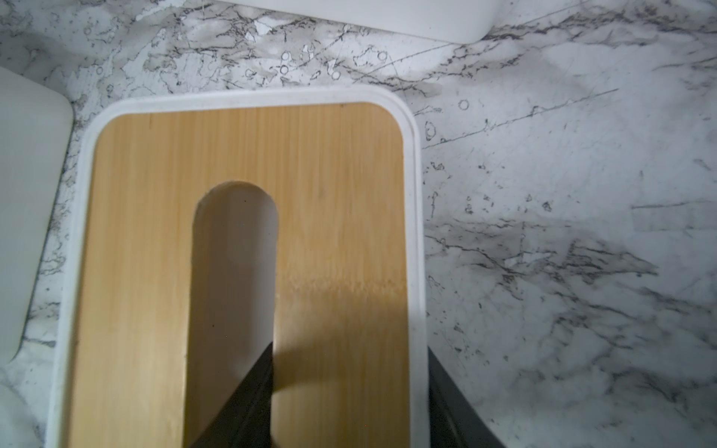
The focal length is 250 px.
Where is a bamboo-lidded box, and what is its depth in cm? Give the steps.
Position in the image: (297, 237)
Endpoints: (68, 269), (422, 266)
Size in pixels = √((422 - 68)² + (269 - 266)²) = 354 px
Physical size ≈ 12.1 cm
Distance from the camera = focal length · physical size / size in pixels = 250 · 12.1 / 354 = 8.5 cm
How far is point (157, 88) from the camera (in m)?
0.171
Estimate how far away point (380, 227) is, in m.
0.079
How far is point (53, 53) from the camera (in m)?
0.186
